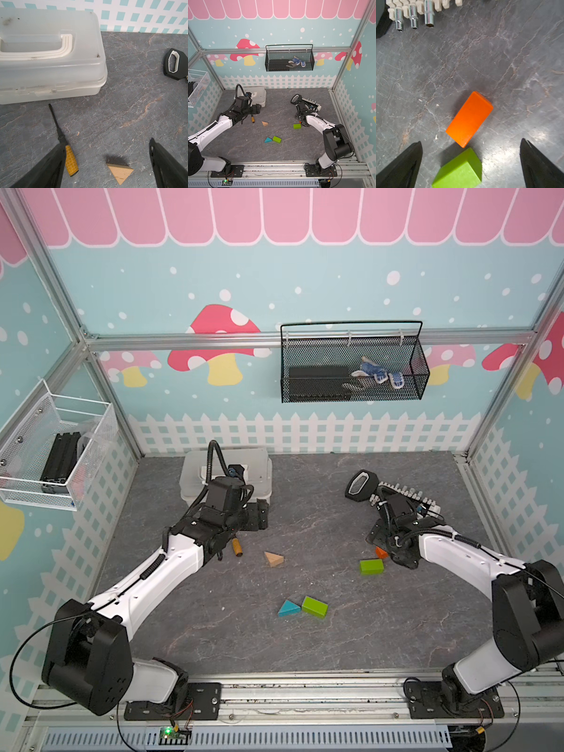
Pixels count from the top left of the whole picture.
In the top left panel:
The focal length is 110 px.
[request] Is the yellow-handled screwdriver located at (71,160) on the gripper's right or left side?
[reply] Left.
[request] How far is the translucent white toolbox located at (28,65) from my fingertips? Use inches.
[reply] 6.6 inches.
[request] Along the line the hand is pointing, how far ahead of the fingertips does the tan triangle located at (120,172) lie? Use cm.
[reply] 6.0 centimeters.
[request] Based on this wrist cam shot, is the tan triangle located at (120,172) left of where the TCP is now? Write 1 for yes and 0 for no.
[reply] 0
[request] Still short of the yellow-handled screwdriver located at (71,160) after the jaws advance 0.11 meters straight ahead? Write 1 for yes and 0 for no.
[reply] 0
